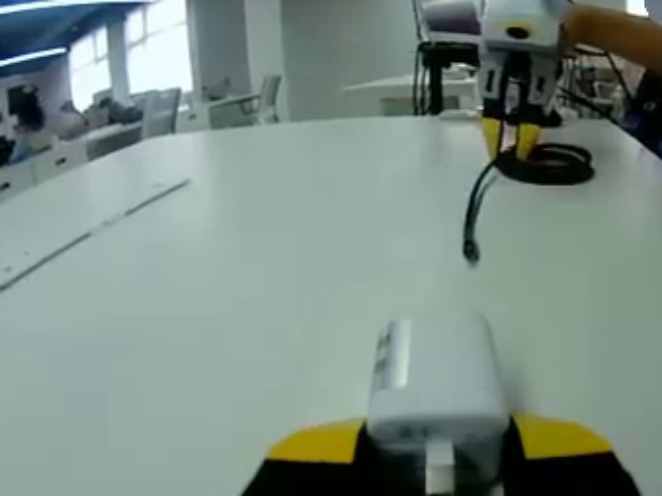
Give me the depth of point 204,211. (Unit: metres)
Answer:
0.389
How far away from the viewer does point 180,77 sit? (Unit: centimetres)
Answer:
543.8
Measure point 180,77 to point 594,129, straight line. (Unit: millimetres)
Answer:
6046
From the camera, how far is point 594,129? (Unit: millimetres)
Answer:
532
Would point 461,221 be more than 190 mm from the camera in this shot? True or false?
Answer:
true
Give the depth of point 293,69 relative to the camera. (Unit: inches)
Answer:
198.8
